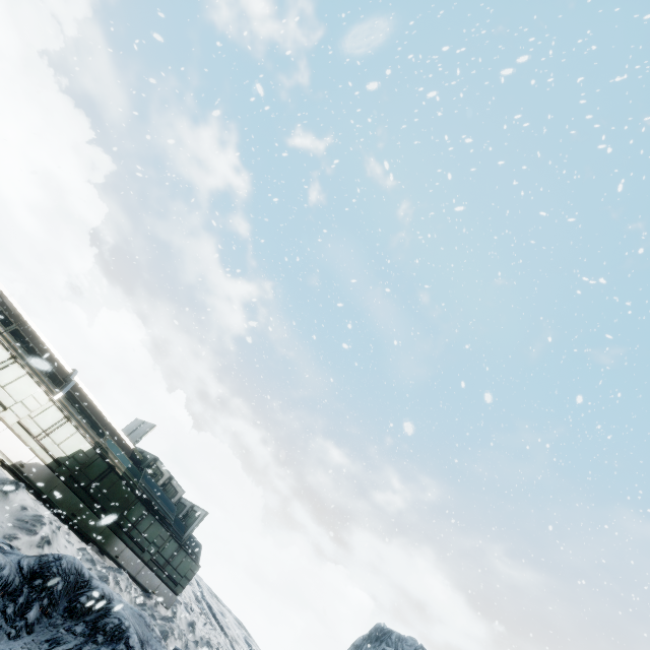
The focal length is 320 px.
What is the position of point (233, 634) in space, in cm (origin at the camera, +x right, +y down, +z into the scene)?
(-1078, 3628, 3812)

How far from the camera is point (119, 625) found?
165 inches

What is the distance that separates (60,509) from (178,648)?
29.5 feet

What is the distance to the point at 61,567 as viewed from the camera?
4.24m

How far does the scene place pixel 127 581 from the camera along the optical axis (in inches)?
590

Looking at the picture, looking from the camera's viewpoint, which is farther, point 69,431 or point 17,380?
point 69,431

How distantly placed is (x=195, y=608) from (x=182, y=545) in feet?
54.7

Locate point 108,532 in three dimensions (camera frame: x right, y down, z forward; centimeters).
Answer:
(-1148, 1099, 1720)

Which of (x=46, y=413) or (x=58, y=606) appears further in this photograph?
(x=46, y=413)

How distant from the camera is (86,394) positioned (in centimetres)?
1905

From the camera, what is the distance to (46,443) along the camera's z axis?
1534 centimetres

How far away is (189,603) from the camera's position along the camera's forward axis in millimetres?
29578

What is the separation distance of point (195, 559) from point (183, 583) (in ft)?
4.37

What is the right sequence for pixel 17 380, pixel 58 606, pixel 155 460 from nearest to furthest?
pixel 58 606 → pixel 17 380 → pixel 155 460

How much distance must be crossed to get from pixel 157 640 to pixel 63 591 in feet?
5.56

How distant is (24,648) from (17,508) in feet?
37.1

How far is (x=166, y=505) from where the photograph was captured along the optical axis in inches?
770

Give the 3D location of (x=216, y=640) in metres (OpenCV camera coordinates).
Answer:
(-9.50, 27.70, 28.55)

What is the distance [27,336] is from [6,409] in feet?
13.4

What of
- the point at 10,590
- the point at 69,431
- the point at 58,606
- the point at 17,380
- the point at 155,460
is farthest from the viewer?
the point at 155,460

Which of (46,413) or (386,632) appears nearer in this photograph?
(46,413)

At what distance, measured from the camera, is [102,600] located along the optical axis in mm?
4426

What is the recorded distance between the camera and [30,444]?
1491cm
